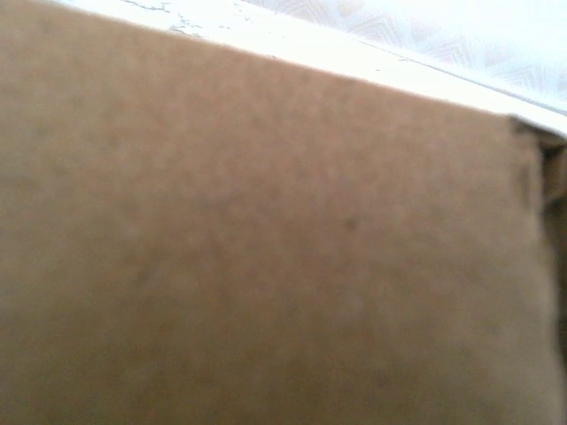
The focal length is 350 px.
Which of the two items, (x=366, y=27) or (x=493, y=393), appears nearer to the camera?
(x=493, y=393)

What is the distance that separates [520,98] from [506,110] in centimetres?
2.7

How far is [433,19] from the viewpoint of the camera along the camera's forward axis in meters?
0.268

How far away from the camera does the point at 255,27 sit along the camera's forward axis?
0.262 m

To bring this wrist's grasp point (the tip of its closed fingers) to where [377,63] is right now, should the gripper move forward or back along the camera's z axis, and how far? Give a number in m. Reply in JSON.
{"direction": "forward", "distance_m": 0.172}

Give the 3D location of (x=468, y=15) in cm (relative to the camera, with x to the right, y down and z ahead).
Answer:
(13.9, -15.0, 25.9)

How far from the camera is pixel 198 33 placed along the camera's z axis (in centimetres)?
25.1

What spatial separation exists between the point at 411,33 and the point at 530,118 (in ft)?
0.374

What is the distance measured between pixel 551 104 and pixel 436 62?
0.336 ft

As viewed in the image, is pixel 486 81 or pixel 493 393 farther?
pixel 486 81

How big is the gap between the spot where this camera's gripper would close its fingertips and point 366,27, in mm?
274

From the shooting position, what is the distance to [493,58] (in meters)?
0.280

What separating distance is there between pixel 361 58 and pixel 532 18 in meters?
0.124

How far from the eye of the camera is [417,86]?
0.262 metres

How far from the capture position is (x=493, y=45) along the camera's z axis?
0.272m

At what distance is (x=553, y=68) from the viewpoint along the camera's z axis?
0.276 m

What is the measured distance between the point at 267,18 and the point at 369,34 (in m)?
0.083

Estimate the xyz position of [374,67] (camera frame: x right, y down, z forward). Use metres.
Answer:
(0.069, -0.112, 0.263)

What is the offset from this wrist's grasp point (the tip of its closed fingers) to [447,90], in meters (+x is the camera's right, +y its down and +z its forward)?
(0.126, -0.132, 0.172)

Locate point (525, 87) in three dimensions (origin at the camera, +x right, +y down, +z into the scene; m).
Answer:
(0.203, -0.107, 0.289)

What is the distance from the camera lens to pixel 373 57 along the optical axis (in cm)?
26.7

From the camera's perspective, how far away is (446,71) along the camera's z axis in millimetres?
279

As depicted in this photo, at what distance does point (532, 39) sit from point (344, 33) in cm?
14.1
